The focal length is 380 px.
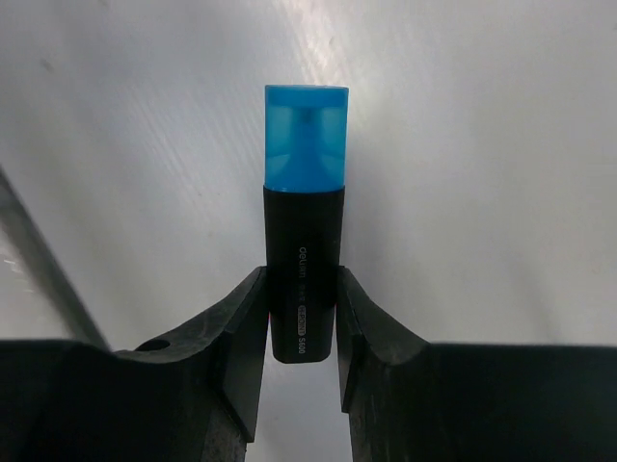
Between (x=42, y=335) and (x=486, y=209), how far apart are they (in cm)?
21.6

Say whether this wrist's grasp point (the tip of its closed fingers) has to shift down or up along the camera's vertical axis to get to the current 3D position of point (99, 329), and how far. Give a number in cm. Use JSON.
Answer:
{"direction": "down", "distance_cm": 3.1}

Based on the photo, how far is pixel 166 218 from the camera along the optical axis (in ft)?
0.558

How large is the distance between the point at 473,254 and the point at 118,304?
16.9 centimetres

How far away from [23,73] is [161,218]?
0.268ft

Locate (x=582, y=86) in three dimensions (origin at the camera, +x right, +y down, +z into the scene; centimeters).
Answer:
(10.9, -5.9, 15.4)

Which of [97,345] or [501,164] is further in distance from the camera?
[97,345]

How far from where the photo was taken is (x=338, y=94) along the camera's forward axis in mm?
107

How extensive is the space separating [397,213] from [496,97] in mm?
62

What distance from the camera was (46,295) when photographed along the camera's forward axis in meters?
0.178

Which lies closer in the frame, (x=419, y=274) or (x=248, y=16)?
(x=248, y=16)

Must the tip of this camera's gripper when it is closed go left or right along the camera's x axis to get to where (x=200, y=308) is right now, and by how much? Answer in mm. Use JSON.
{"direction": "left", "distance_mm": 50}

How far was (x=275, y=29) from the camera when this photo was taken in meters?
0.151

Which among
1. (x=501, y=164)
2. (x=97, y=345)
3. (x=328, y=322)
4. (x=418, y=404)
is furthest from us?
(x=97, y=345)

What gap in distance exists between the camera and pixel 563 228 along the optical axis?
16.8 centimetres

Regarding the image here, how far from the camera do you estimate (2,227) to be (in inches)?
6.74

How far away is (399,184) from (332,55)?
0.060 metres

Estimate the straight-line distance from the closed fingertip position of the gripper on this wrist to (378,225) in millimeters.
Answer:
43

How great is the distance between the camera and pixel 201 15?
151 mm

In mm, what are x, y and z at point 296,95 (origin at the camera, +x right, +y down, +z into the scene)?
(-6, -36, 103)

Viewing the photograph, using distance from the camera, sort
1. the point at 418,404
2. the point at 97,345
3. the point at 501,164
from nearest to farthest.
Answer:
the point at 418,404
the point at 501,164
the point at 97,345

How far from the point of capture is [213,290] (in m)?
0.178

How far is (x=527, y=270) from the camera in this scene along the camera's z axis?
0.172 metres

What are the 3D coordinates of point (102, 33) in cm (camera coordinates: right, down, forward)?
(-8.8, -8.0, 15.3)

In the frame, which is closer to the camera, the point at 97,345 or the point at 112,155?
the point at 112,155

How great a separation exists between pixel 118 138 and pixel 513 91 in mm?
168

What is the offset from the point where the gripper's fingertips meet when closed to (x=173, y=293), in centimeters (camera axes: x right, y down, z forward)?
(-6.2, 1.2, 2.9)
